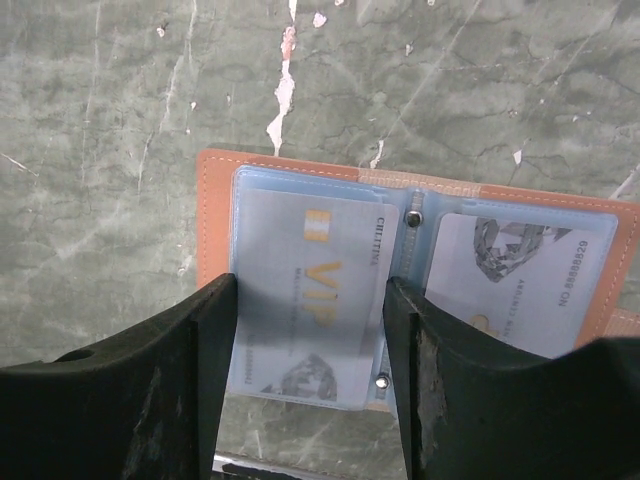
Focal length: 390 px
depth at the spot at pixel (421, 364): 87 millimetres
farther-by the spot at pixel (279, 362) vs the spot at pixel (209, 91): 21 millimetres
which nearer the spot at pixel (441, 441) or the spot at pixel (273, 452): the spot at pixel (441, 441)
the spot at pixel (274, 30) depth from viewpoint: 129 millimetres
estimated depth of the spot at pixel (596, 246): 137 millimetres
